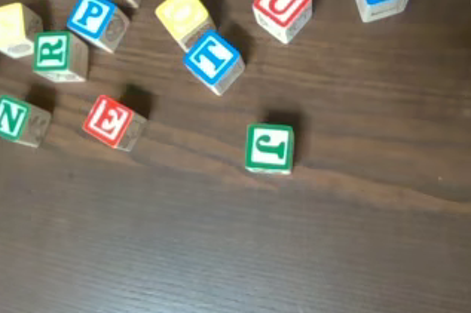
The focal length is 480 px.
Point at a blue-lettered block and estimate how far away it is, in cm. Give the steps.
Position in the image: (97, 22)
Opposite edges: (74, 6), (122, 35)
Span in pixels = sqrt((122 - 74)^2 + (35 - 6)^2) = 56 px
True span ≈ 4.0 cm
Distance from the camera = focal length * true span / span in pixels = 480 * 4.0 / 56 = 34.3 cm
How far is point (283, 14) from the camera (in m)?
0.327
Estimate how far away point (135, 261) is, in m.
0.362
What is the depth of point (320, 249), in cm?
33.7
